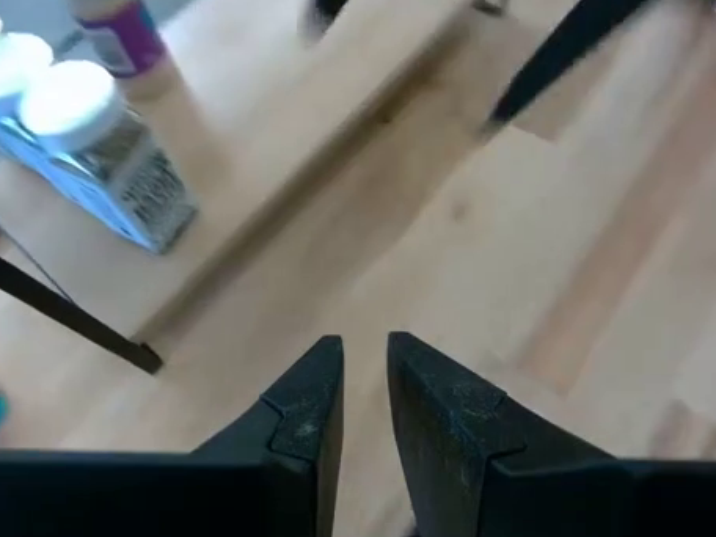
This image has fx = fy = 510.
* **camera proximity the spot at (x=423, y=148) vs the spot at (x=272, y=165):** The spot at (x=272, y=165)
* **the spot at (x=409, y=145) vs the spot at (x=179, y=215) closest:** The spot at (x=179, y=215)
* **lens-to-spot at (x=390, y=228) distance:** 35.0 centimeters
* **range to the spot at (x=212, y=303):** 33.3 centimeters
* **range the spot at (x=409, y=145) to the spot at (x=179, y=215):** 17.8 centimeters
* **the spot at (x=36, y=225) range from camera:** 32.0 centimeters
